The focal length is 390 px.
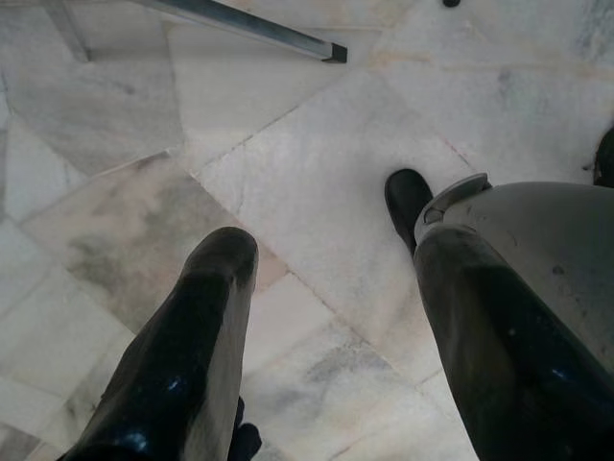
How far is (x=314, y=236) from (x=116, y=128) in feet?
1.21

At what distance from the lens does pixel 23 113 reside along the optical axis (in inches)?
25.10

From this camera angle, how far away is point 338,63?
1.886ft

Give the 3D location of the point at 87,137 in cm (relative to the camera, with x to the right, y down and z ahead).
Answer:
(-37.0, -15.7, 63.4)

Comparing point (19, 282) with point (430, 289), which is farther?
point (19, 282)

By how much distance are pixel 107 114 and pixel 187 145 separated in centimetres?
14.2

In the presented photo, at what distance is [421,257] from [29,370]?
2.991 ft

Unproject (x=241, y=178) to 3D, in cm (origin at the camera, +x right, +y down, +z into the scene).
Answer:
(-11.1, -8.7, 62.2)

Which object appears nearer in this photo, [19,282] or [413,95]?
[413,95]

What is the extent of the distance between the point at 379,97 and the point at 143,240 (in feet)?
1.49

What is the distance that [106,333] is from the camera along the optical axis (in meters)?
0.71

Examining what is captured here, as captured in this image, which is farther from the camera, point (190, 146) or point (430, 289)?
point (190, 146)

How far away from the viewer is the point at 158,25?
58.2 cm

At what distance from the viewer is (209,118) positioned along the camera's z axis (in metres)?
0.61

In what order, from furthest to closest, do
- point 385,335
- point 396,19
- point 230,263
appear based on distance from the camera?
point 385,335 → point 396,19 → point 230,263

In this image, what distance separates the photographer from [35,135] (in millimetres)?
643

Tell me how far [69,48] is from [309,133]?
0.40 m

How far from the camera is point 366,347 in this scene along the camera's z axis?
65.3 centimetres

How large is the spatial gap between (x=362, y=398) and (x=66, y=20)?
766mm

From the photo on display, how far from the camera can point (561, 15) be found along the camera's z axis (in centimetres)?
53.2

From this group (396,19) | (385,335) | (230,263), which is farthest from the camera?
(385,335)

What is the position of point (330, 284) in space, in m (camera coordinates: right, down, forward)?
(0.034, 0.086, 0.639)

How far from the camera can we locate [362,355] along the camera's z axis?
0.66m
